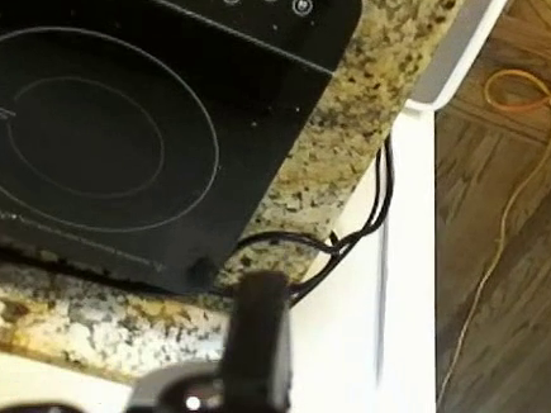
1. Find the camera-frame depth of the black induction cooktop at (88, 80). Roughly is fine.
704 millimetres
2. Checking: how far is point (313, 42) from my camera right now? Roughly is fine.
666 millimetres
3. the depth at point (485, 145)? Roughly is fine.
1937 millimetres
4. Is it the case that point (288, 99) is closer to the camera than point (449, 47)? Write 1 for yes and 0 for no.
1
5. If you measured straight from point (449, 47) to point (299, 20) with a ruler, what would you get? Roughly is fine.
656 millimetres
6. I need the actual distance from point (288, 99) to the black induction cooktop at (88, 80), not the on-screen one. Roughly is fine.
147 millimetres
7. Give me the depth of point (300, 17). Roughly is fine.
657 millimetres
